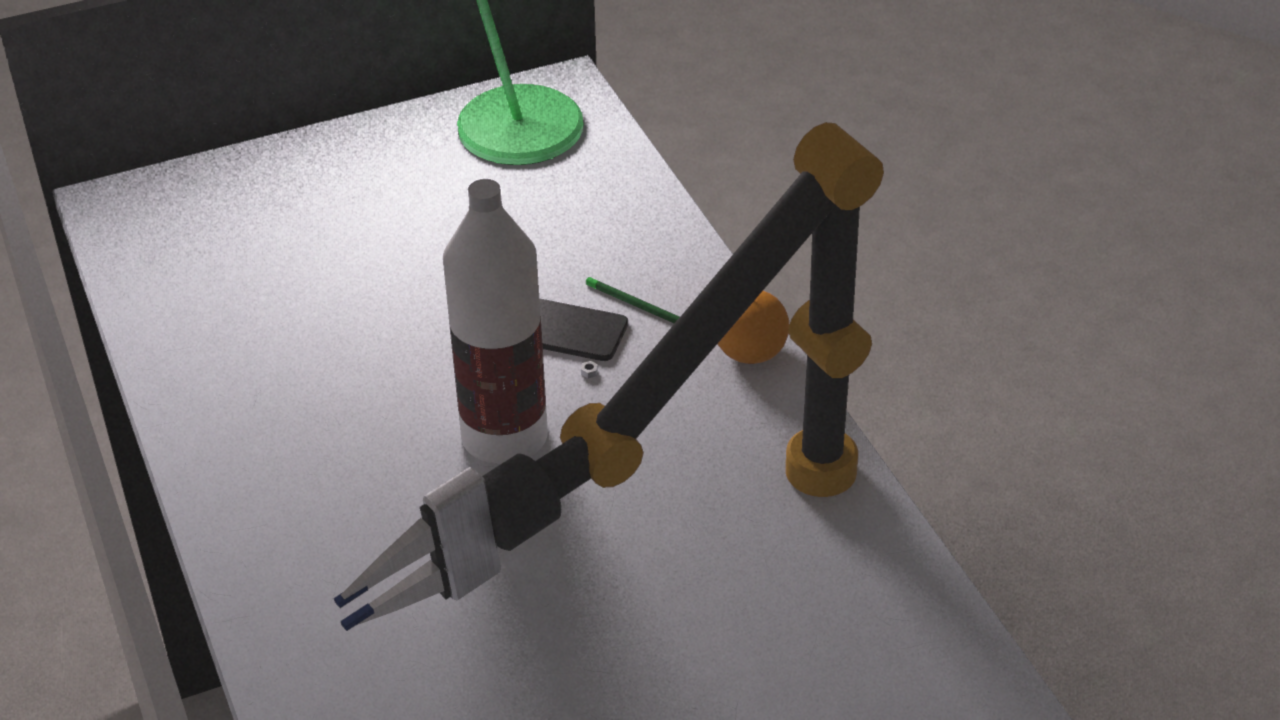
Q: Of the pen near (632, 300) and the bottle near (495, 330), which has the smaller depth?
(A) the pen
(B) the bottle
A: B
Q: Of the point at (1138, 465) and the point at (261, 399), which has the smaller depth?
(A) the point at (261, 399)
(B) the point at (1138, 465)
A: A
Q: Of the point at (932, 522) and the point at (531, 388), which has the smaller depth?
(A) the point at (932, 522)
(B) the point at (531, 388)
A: B
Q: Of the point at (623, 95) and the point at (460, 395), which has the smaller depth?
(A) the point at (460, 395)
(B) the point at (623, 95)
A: A
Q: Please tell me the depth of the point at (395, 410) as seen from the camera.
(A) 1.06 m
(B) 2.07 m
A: B
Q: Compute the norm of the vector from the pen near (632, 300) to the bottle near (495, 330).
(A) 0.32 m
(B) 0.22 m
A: A
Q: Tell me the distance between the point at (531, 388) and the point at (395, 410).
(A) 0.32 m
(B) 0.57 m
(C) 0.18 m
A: C
